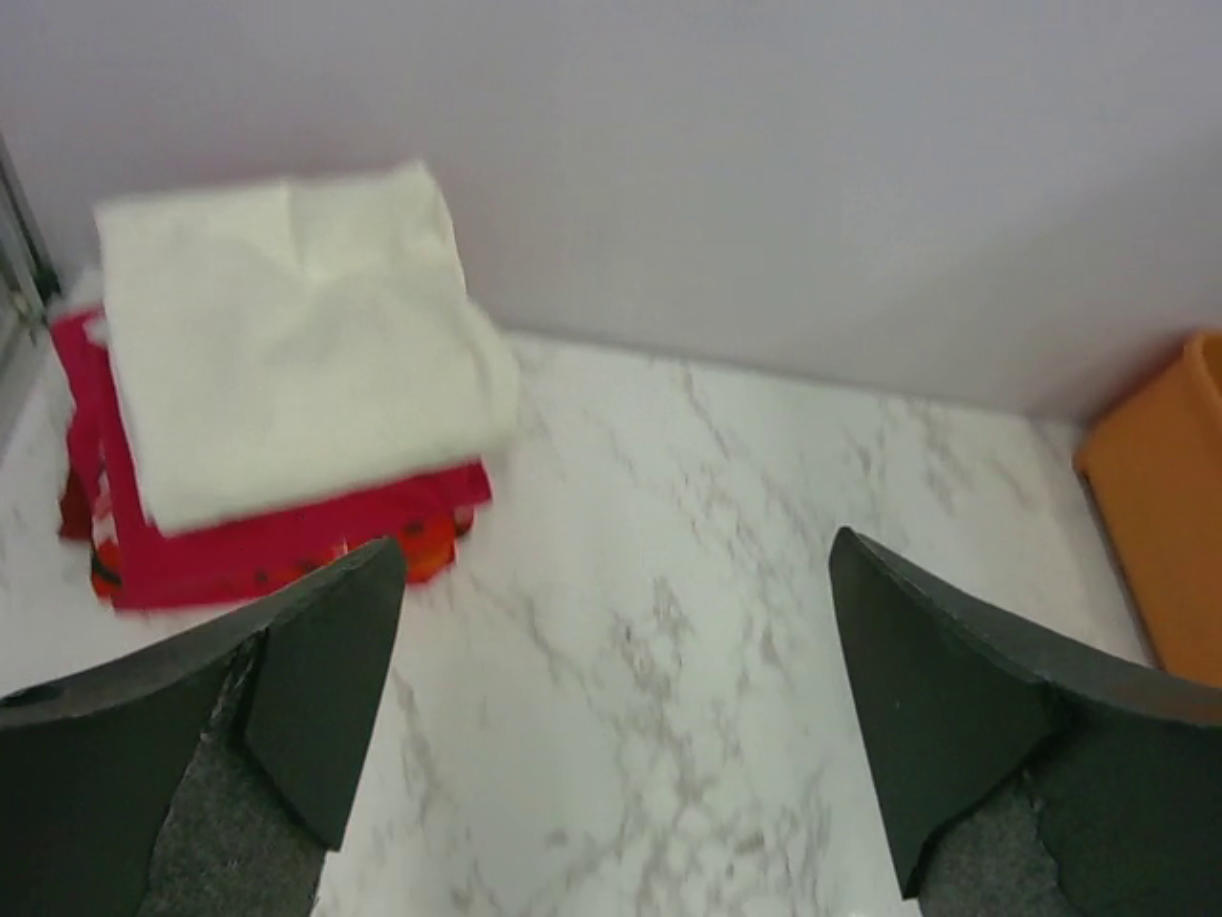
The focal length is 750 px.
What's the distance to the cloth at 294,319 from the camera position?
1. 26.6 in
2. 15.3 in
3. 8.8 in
2.
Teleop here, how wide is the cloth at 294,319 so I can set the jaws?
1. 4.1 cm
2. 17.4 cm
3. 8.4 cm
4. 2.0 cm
2.
